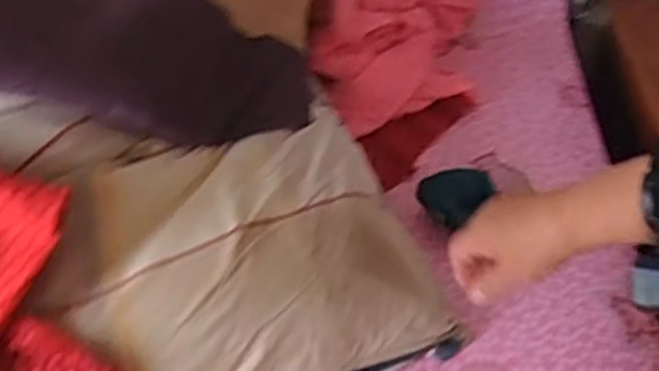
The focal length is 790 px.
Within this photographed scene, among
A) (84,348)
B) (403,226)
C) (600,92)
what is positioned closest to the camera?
(84,348)

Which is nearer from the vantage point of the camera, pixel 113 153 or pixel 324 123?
pixel 113 153

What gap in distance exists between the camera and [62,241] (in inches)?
23.96

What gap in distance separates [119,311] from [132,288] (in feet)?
0.07

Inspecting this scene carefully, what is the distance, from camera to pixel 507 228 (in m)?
0.54

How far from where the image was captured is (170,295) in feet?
1.94

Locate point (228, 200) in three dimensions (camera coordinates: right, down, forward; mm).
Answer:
(-82, 12, 649)

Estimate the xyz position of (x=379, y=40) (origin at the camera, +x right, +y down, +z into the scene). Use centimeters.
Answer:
(5.5, -15.7, 84.2)

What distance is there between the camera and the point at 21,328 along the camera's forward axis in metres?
0.57

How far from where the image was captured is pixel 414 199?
754mm

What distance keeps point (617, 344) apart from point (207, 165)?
0.38m

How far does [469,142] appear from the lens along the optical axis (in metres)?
0.82

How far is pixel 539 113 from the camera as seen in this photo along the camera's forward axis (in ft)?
2.78

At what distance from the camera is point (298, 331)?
1.998ft

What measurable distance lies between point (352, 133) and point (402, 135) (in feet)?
0.17

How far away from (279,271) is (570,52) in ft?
1.63

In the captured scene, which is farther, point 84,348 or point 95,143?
point 95,143

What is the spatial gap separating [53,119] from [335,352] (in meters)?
0.29

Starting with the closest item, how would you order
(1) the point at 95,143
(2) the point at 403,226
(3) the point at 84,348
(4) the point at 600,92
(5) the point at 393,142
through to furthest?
(3) the point at 84,348, (1) the point at 95,143, (2) the point at 403,226, (5) the point at 393,142, (4) the point at 600,92

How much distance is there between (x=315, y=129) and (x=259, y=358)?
0.22 meters

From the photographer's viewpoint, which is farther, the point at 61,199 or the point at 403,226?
the point at 403,226

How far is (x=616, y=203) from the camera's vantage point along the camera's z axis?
1.576 ft

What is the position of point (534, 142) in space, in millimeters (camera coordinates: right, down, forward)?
(217, -45, 821)
